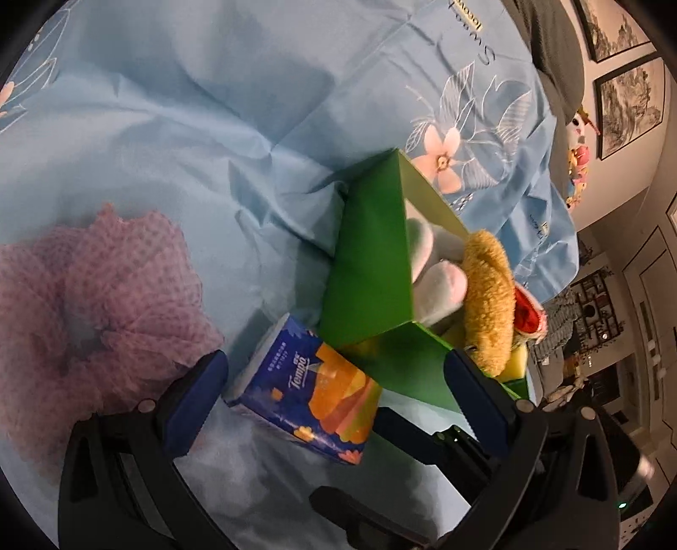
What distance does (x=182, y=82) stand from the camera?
13.2 cm

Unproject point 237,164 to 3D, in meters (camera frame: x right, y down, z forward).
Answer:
(-0.069, -0.075, 0.153)

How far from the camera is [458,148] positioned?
247mm

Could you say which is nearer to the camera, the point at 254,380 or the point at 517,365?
the point at 254,380

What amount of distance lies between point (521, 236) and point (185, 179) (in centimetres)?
58.3

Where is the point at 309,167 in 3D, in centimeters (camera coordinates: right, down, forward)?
(-2.9, -10.5, 23.4)

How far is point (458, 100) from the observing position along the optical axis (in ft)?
0.67

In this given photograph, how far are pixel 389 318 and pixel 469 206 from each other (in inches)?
13.43

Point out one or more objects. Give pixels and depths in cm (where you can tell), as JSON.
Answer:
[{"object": "green box", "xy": [372, 254], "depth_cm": 15.6}, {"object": "tan fuzzy plush", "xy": [487, 296], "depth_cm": 14.4}, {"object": "light blue floral bedsheet", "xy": [212, 127], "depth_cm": 16.9}, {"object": "grey pillow", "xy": [554, 51]}, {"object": "pink mesh cloth", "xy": [85, 305]}]

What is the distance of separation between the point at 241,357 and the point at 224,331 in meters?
0.01

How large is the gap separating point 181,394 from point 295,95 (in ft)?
0.69

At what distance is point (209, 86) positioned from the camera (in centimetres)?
14.4

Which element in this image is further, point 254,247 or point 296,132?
point 296,132

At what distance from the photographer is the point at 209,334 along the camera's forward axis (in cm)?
9.2

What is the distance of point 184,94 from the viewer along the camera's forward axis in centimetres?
14.1

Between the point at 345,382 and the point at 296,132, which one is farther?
the point at 296,132

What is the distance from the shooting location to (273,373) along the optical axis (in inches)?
3.98

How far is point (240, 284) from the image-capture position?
13.8cm
